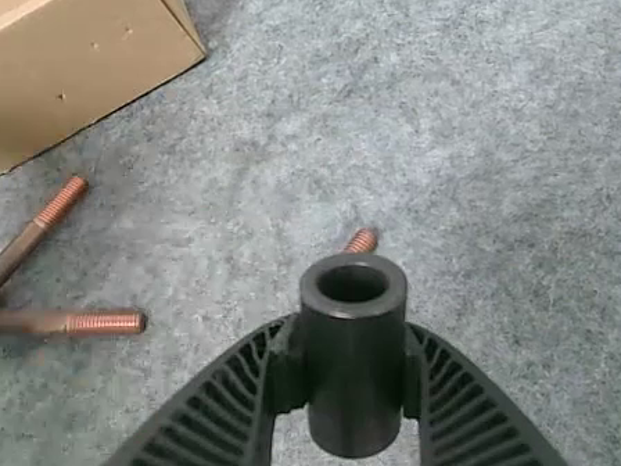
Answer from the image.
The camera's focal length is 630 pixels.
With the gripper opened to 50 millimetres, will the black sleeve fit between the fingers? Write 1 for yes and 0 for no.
1
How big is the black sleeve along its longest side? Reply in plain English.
I'd say 41 millimetres.
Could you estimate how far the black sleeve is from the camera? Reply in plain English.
Approximately 120 millimetres.
